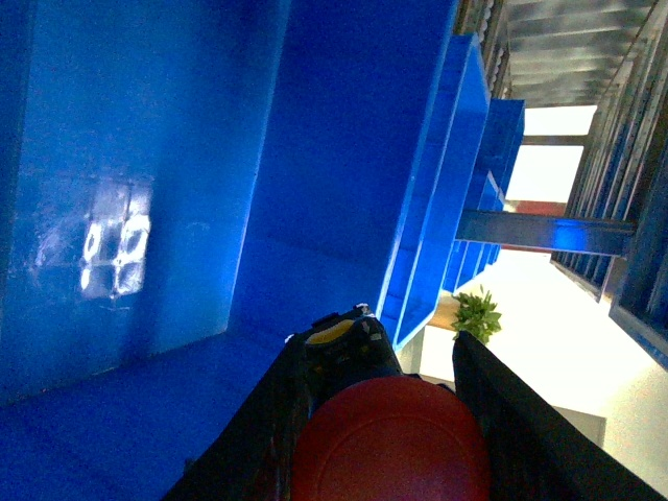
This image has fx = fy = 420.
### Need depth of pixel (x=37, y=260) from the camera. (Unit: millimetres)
257

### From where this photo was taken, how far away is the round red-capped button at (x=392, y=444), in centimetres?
7.2

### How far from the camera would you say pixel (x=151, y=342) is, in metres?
0.357

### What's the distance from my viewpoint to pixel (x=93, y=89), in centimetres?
26.6

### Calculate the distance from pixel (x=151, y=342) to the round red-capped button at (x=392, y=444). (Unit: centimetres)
33.2

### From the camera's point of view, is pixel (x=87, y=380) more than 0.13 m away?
yes

